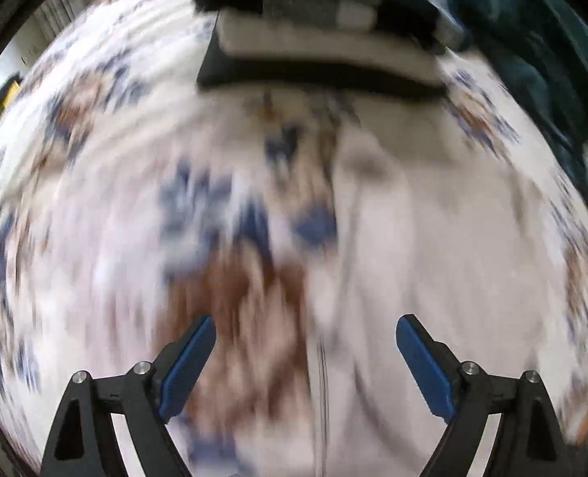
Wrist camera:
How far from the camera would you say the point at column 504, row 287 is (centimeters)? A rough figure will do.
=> around 22 cm
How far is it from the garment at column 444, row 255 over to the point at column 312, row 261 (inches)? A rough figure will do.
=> around 6 in
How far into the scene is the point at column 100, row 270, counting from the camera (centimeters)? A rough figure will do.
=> around 18 cm
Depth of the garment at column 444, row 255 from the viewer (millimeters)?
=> around 222 mm
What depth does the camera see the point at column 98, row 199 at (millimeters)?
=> around 192 mm
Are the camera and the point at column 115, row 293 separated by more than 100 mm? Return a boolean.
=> true
